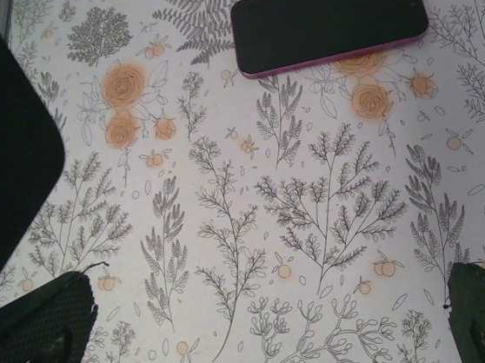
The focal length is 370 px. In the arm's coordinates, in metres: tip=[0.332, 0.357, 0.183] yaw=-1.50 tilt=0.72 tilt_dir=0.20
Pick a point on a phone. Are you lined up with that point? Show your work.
Phone: pixel (347, 15)
Spot straight below the gripper: (303, 273)
Offset right in the image ≈ 0.039 m
Offset up in the image ≈ 0.192 m
Image right, in the arm's axes = (cos(yaw), sin(yaw)) = (cos(-1.50), sin(-1.50)) = (0.071, -0.997)
Image up, in the arm's axes = (-sin(yaw), cos(yaw)) = (0.997, 0.071)
Move = offset right × image right + offset up × image up = 0.039 × (0.071, -0.997) + 0.192 × (0.997, 0.071) = (0.194, -0.025) m
New position = tip + move = (0.332, 0.357) + (0.194, -0.025) = (0.526, 0.332) m
Distance to move = √(0.194² + (-0.025)²) = 0.196 m
Lined up (within 0.02 m)? 0.196 ≥ 0.02, so no
